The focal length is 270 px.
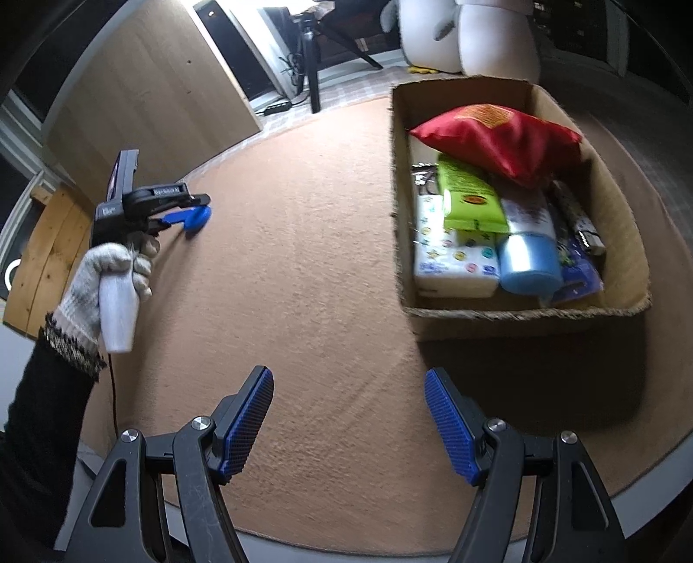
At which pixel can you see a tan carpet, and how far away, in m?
(312, 243), 0.249 m

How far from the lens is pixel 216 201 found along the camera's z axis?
352 millimetres

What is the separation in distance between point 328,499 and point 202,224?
372mm

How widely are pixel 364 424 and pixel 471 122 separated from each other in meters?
0.23

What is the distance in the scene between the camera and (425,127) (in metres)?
0.18

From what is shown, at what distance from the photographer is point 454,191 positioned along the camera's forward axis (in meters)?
0.16

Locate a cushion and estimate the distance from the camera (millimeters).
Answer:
[497, 139], 131 millimeters

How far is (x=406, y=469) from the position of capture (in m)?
0.15

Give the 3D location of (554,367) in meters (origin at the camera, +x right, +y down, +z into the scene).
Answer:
(0.142, 0.046, 0.139)

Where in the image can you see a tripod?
[310, 65]

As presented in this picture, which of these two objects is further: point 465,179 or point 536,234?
point 465,179

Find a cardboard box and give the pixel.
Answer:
(623,225)

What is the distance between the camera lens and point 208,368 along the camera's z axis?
0.24m

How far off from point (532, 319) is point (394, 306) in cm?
10.8

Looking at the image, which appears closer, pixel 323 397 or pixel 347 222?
pixel 323 397

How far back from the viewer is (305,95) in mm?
410

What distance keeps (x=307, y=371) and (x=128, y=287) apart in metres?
0.22

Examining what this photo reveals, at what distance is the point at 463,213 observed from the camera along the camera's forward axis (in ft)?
0.50

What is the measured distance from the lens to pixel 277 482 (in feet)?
0.57

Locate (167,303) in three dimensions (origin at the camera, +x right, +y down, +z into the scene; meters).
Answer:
(-0.246, 0.005, 0.305)

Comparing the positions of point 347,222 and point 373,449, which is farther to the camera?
point 347,222
